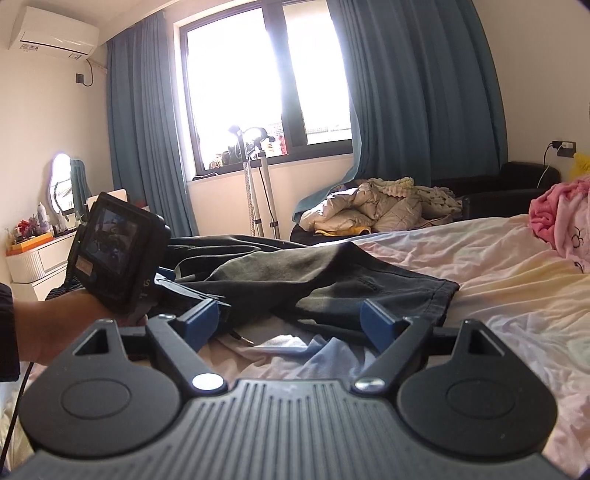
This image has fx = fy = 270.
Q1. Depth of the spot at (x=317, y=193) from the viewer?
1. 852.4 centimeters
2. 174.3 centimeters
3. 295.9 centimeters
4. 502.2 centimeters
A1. 2

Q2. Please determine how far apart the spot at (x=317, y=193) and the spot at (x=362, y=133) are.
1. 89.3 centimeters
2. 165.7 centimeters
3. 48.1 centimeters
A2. 3

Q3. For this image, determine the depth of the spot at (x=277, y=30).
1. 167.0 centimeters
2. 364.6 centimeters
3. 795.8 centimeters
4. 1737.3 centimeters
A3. 1

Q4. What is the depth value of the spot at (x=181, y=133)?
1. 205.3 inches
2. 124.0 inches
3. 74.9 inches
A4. 3

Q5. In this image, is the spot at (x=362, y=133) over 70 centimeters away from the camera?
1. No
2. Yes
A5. 2

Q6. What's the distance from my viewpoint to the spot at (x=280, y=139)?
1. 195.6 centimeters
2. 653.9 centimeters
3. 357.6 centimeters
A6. 1

